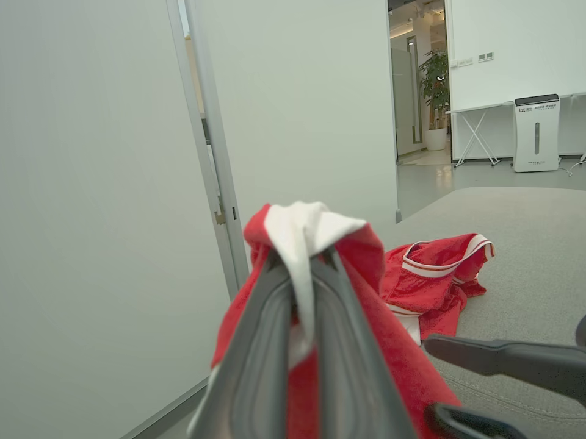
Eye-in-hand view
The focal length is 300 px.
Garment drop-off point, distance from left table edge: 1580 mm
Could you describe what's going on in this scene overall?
A gripper holds a piece of red and white fabric close to the camera, while more red cloth lies on a pale grey tabletop. Plain light panels stand on the left. In the background there is a bright indoor space with a doorway and some equipment along the wall.
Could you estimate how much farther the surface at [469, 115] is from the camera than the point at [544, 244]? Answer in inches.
97.9
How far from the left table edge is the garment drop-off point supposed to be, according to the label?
The label puts the garment drop-off point at 1580 mm from the left table edge.
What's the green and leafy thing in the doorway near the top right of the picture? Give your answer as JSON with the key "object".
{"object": "potted plant"}
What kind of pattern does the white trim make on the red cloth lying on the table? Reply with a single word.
Stripes
